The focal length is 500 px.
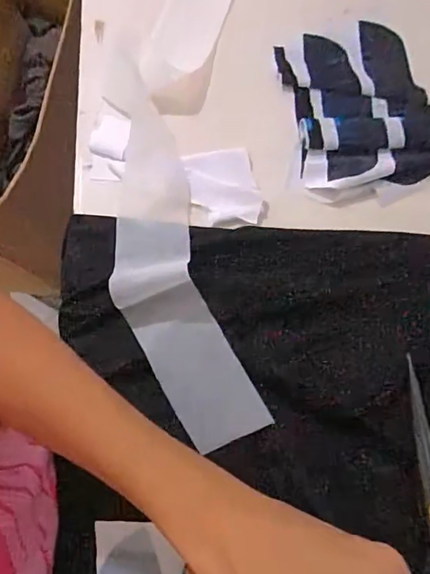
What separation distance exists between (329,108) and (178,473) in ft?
1.325

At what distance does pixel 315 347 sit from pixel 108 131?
27.9cm

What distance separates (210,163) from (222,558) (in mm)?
347

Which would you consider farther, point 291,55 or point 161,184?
point 291,55

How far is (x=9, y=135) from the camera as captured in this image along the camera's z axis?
0.893m

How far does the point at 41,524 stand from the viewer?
333 mm

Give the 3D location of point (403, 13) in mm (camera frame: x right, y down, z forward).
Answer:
(223, -331, 630)

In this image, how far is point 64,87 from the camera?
80.6cm

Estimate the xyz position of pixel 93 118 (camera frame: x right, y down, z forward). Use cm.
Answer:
(-12.1, -16.7, 48.5)

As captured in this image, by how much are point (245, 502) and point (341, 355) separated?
0.708 feet

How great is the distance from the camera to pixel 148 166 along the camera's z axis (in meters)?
0.473

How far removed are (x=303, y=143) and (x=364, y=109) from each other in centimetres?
7.9

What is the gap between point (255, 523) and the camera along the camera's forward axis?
0.235 m

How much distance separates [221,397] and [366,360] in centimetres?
12.5

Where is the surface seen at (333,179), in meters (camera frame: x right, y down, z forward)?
(0.110, -0.102, 0.489)

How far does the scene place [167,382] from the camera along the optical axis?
0.428 meters

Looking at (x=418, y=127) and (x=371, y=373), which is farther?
(x=418, y=127)

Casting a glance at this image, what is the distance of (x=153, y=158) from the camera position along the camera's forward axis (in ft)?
1.567

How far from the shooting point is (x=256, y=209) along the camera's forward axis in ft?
1.553

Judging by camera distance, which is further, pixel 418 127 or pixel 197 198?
pixel 418 127

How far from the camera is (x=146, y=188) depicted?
0.463 metres
